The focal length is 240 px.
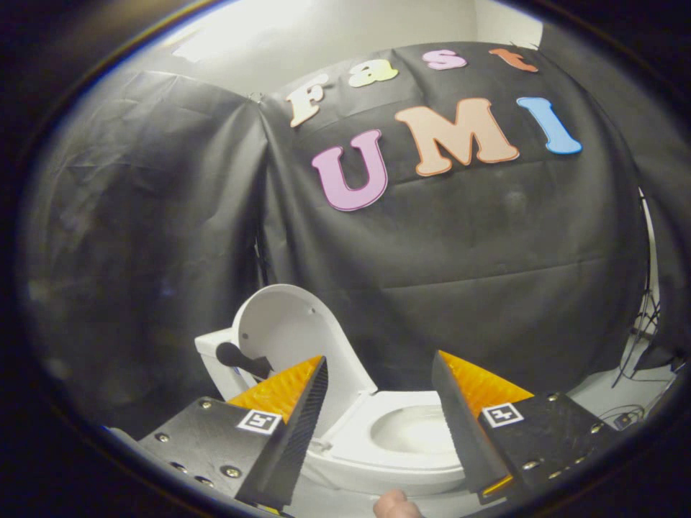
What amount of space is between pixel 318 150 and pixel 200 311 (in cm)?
86.8

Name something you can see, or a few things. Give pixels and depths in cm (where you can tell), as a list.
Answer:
- tank (218, 356): 29.9 cm
- toilet (387, 450)

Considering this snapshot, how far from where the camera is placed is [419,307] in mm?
731

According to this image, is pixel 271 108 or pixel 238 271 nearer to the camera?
pixel 238 271

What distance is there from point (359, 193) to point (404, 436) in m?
0.890

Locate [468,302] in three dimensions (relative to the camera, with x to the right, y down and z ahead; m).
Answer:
(0.375, 0.153, 0.646)

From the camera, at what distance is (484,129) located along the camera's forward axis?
57.1 centimetres

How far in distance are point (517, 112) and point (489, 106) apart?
105 mm

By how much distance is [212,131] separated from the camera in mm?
846

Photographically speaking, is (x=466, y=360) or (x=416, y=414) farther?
(x=466, y=360)

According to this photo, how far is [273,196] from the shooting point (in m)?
1.007

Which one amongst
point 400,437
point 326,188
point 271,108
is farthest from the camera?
point 271,108

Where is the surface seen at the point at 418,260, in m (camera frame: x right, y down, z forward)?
(0.234, 0.006, 0.734)

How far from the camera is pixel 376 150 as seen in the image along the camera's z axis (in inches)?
31.17

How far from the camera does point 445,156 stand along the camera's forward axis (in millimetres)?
656

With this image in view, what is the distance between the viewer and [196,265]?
690 millimetres

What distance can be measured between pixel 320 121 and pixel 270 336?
1055mm

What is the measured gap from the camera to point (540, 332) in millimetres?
511
